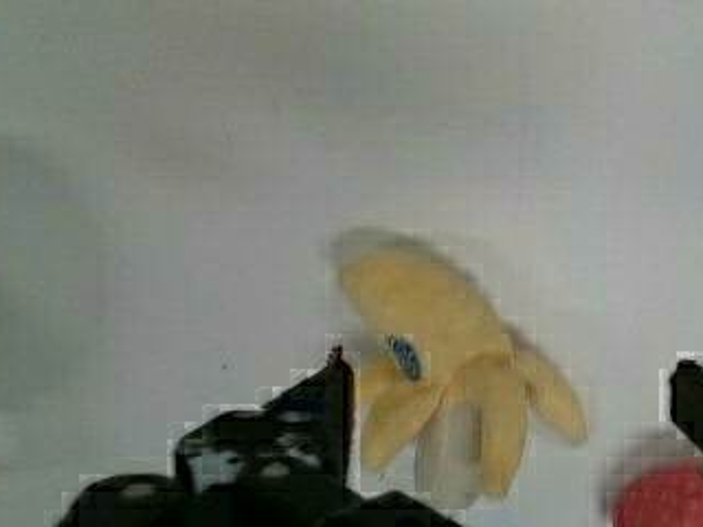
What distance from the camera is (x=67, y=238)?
0.996ft

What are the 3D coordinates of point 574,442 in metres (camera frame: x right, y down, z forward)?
(0.095, 0.076, 0.285)

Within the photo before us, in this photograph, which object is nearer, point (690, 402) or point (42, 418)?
point (690, 402)

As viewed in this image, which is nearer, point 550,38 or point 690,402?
point 690,402

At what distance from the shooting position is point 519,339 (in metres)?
0.29

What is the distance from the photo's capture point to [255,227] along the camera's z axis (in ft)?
0.99

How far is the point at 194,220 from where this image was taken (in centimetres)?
30.2

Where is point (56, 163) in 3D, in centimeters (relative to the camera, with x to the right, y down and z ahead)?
(-12.9, -4.4, 30.2)

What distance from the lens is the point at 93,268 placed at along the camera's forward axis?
304 mm

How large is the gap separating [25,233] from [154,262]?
5.8cm

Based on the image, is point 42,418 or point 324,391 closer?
point 324,391

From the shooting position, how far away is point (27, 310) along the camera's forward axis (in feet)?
0.99

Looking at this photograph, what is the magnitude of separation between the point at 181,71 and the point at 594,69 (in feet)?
0.59

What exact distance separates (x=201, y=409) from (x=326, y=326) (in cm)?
6.4

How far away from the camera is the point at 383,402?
0.948 ft

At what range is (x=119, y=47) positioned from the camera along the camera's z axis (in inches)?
11.75

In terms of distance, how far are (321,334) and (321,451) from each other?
0.600 feet

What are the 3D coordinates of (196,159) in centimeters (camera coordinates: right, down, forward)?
(-6.8, -4.6, 30.0)

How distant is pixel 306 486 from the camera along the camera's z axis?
9.7cm

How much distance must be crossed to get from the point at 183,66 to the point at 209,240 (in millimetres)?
76

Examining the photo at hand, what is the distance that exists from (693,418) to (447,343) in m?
0.14
